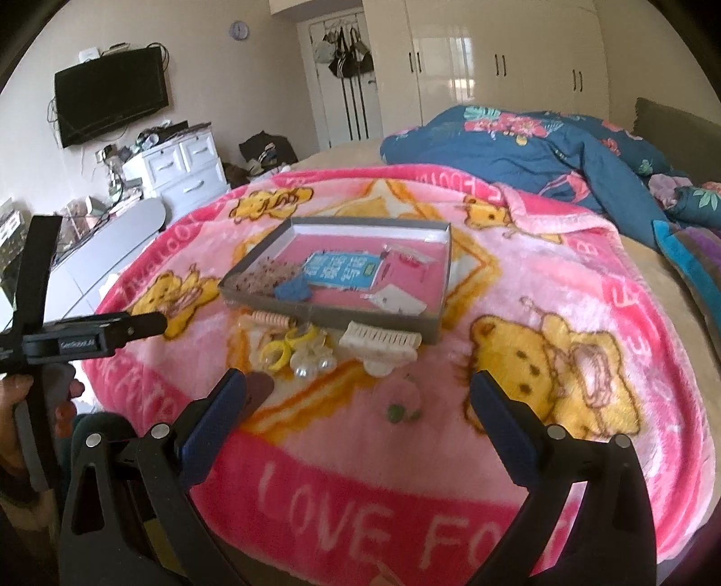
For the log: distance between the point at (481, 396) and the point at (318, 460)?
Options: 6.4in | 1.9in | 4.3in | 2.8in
6.4in
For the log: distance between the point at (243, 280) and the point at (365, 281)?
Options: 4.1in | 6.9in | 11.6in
6.9in
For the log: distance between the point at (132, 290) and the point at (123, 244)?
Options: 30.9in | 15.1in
30.9in
